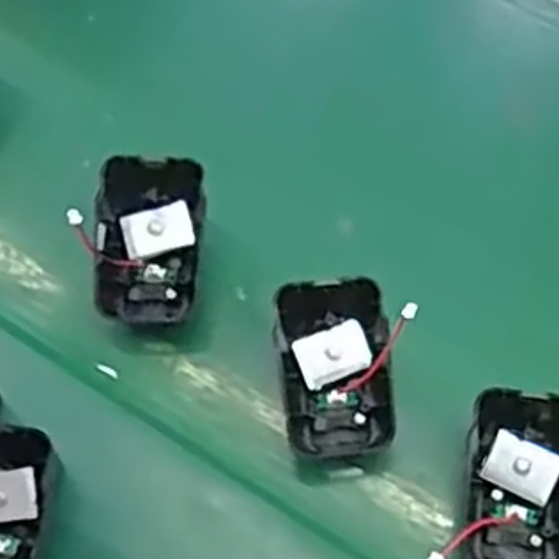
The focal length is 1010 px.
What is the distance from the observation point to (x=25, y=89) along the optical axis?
0.506 meters

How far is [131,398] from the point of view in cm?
43.1

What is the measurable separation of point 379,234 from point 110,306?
0.402 feet

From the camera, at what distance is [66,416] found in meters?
0.419

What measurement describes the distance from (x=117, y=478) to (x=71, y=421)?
31mm

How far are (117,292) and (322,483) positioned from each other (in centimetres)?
11.8

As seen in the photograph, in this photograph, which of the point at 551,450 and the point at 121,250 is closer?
the point at 551,450

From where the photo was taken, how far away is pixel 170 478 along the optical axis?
41.0 cm

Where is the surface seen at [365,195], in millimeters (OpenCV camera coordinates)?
(39, -38, 463)

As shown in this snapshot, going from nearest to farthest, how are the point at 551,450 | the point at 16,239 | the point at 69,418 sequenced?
1. the point at 551,450
2. the point at 69,418
3. the point at 16,239

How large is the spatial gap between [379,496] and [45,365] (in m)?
0.151

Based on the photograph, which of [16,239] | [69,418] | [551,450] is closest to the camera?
[551,450]

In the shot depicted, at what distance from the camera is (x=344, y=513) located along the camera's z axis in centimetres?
40.3

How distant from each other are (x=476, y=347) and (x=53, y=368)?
183 mm

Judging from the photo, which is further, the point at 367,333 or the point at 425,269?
the point at 425,269

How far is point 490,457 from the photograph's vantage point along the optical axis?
38.3 cm

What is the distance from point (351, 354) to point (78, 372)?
11.7 cm

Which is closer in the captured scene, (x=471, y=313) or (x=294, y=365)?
(x=294, y=365)

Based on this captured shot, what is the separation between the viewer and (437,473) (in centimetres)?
42.4

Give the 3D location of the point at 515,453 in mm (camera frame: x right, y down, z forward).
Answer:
(92, 67, 383)

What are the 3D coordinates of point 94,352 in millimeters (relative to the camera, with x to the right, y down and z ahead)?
(-79, 32, 438)

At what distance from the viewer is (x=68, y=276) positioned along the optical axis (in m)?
0.461

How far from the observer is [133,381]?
436 mm
